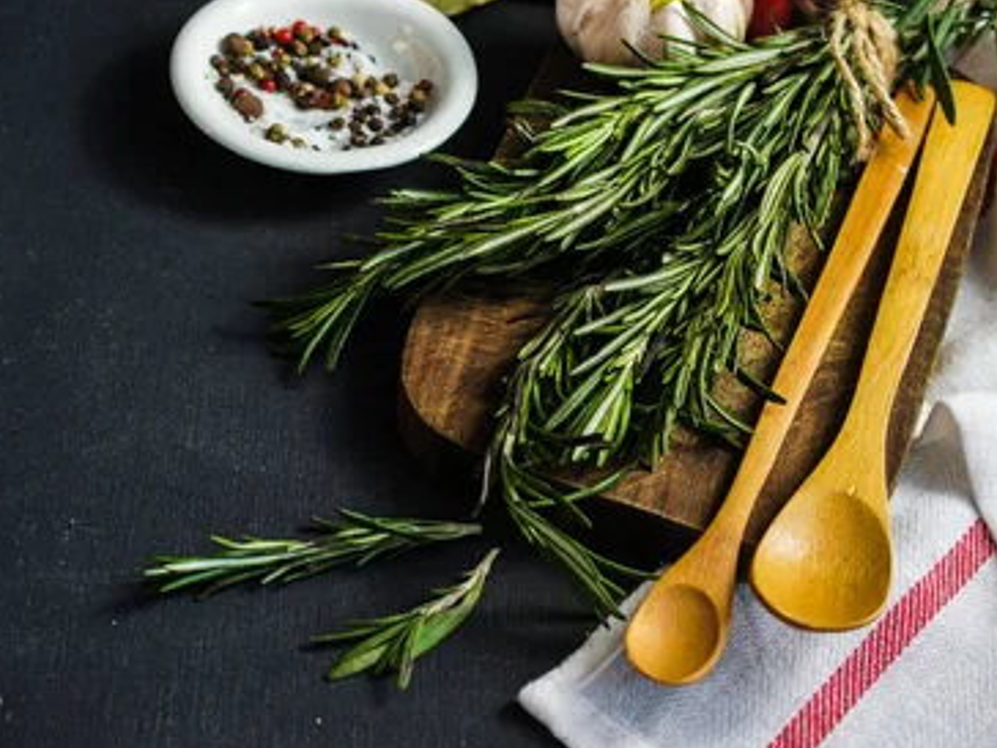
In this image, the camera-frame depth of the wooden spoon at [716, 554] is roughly 59 centimetres.
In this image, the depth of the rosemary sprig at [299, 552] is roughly 61 centimetres.
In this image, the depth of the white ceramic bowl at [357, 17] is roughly 74 centimetres.
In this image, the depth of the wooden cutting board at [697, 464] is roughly 61 centimetres.
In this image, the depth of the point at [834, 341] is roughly 65 centimetres.
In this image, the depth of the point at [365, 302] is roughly 66 centimetres.
